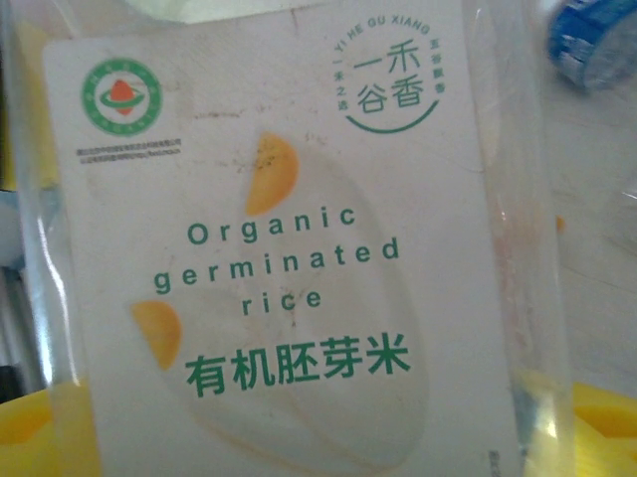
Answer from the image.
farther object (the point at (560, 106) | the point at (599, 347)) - the point at (560, 106)
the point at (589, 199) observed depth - 11 inches
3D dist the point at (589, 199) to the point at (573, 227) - 1 inch
